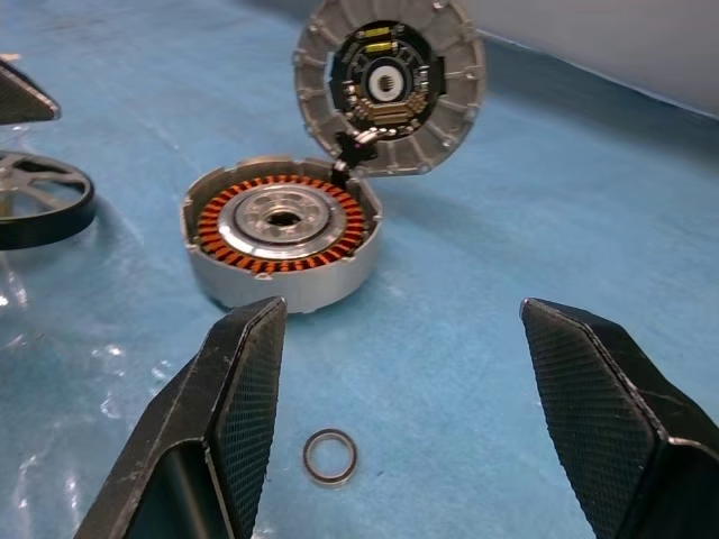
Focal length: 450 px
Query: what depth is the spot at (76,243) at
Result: Somewhere near 22.7cm.
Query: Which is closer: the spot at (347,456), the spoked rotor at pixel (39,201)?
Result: The spot at (347,456), it seems.
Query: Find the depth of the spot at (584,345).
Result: About 7.8cm from the camera.
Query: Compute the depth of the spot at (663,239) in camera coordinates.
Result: 26.7cm, roughly.
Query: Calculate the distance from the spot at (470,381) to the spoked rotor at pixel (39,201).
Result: Just about 23.0cm.
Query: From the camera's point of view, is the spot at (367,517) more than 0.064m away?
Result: Yep.
